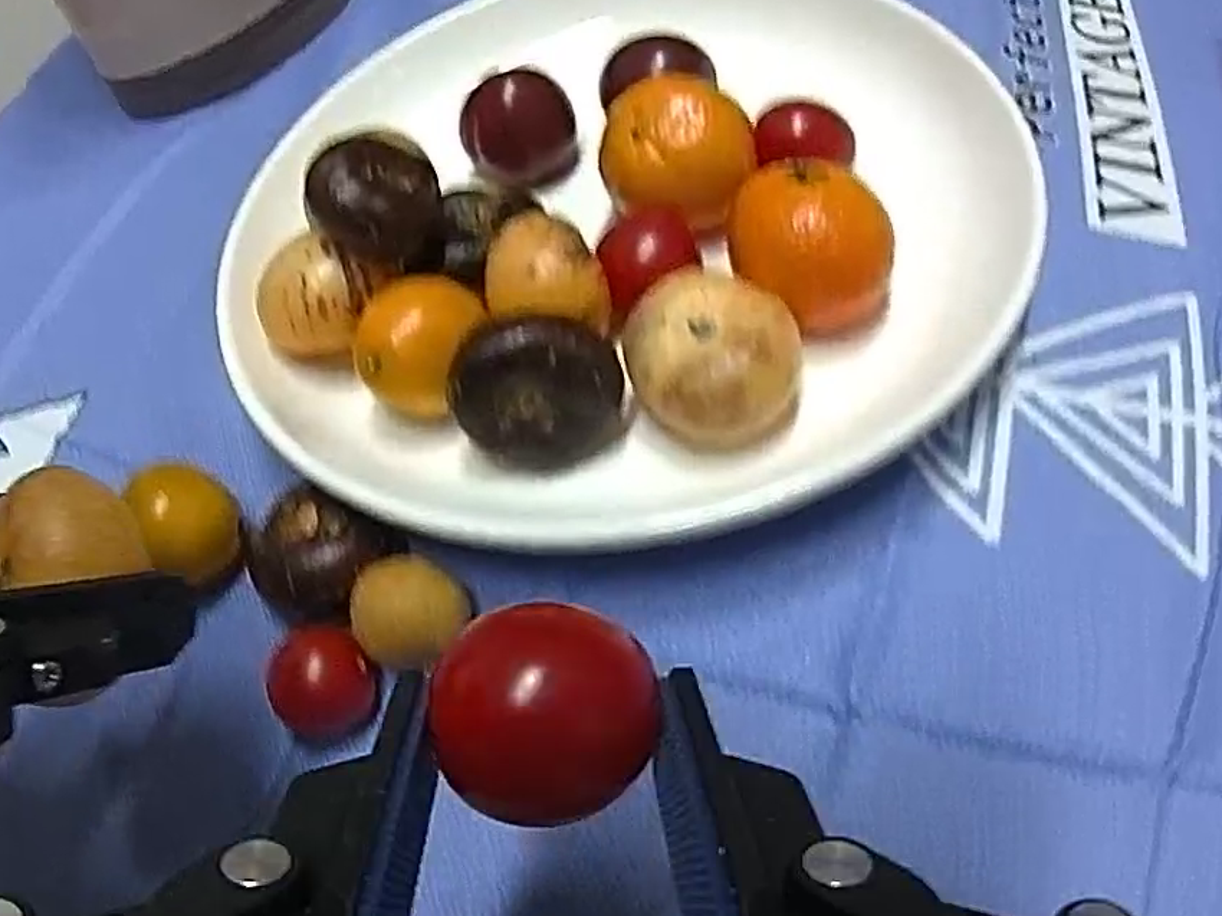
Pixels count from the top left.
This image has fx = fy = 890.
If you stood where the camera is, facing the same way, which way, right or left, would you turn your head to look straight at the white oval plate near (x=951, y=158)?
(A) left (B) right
B
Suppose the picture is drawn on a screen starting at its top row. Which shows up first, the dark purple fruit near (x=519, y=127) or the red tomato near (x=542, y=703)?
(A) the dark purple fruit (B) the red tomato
A
